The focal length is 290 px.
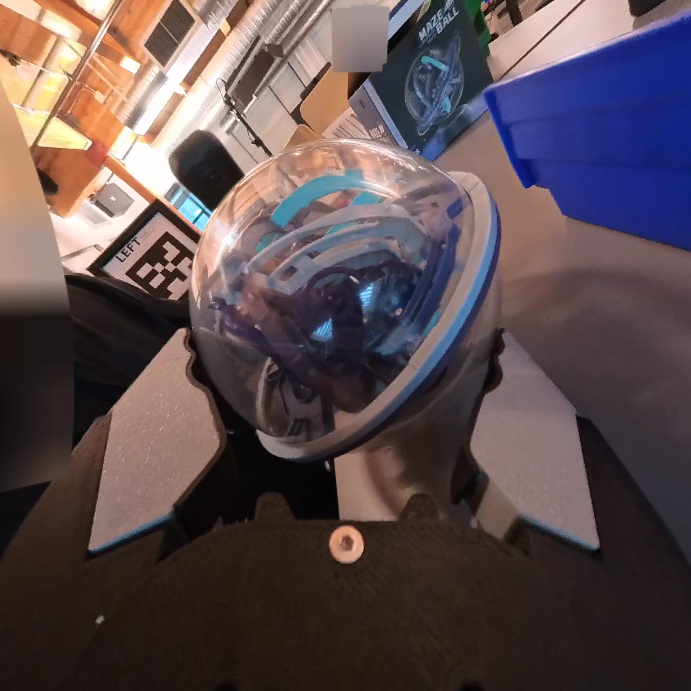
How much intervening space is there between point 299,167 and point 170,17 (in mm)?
4961

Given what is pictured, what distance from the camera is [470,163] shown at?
393mm

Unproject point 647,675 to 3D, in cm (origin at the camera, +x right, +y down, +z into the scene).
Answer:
(4.2, 4.6, 4.0)

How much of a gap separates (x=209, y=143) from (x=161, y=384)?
0.697 ft

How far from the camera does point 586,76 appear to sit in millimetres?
111

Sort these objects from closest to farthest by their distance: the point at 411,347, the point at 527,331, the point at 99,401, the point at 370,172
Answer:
the point at 411,347
the point at 370,172
the point at 527,331
the point at 99,401

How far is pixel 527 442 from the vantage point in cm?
7.3

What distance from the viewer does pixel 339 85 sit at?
1330 mm

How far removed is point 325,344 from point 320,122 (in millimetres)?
1762

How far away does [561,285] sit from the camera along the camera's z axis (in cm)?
17.5

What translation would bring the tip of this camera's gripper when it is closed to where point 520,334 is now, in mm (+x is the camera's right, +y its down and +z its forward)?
(105, 8, 20)

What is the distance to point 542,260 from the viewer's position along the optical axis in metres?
0.199

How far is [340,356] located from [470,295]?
4.5cm

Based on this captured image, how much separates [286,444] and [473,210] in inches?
4.30

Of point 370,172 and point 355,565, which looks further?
point 370,172

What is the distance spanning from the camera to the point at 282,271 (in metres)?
0.106

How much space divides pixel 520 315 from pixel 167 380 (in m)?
0.191

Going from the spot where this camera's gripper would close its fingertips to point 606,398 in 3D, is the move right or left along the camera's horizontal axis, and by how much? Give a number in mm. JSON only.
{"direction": "right", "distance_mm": 112}

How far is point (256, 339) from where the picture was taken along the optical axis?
105 millimetres

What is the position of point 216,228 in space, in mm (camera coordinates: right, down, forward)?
(-54, -49, 123)

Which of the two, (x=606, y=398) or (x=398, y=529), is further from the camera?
(x=606, y=398)

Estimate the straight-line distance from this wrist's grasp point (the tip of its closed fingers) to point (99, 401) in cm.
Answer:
27.5

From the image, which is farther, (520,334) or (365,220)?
(520,334)

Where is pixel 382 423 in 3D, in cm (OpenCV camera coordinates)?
(1.2, 2.4, 9.0)

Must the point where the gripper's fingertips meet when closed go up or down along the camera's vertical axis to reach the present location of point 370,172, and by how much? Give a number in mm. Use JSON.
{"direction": "up", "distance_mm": 54}

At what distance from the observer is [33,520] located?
0.056 m

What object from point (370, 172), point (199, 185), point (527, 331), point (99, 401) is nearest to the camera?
point (370, 172)
